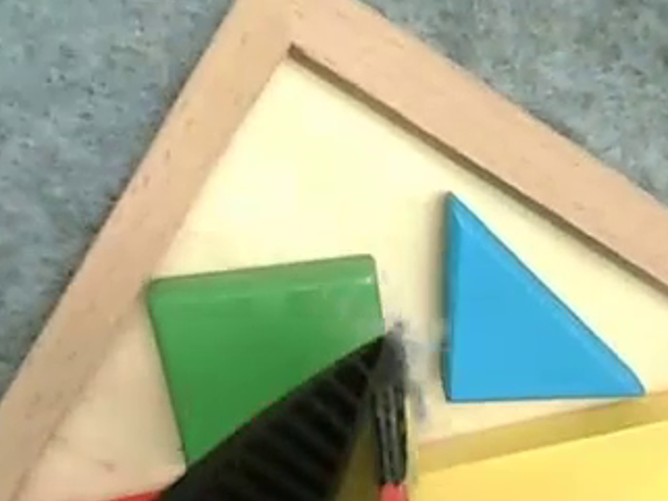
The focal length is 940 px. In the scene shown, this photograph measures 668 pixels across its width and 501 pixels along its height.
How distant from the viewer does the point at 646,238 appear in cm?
14.6

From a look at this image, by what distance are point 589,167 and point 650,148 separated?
1.6 centimetres

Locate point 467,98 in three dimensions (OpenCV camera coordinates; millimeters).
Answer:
(20, -23, 138)

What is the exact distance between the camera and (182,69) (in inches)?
5.69

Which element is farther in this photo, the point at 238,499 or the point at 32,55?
the point at 32,55

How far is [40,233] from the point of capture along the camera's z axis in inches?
6.10

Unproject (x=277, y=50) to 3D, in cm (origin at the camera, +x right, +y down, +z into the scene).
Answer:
(-0.8, -2.9, 13.7)

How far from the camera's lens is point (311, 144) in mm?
146

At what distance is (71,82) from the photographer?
146mm

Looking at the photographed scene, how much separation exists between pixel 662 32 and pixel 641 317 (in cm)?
4.8

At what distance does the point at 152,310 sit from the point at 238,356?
1.5cm

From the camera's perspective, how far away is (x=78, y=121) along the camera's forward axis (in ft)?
0.485

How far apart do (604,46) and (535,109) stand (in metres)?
0.014

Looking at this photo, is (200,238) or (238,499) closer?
(238,499)

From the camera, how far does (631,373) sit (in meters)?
0.158

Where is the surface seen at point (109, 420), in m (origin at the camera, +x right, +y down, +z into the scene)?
(-0.037, 0.028, 0.165)

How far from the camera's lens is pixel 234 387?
0.153 m

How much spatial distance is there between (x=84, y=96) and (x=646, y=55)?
0.284 ft

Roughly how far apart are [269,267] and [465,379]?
37mm

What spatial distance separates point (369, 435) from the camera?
12.0cm
